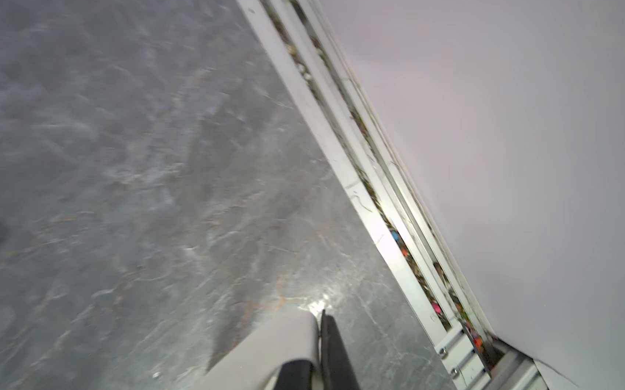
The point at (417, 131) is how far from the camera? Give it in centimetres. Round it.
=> 24 centimetres.
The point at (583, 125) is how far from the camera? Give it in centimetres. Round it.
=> 13 centimetres.
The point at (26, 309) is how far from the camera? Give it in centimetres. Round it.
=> 17 centimetres.
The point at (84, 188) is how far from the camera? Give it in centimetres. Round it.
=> 17 centimetres.
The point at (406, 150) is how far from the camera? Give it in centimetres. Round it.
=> 27 centimetres.
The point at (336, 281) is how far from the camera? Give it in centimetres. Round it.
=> 22 centimetres.
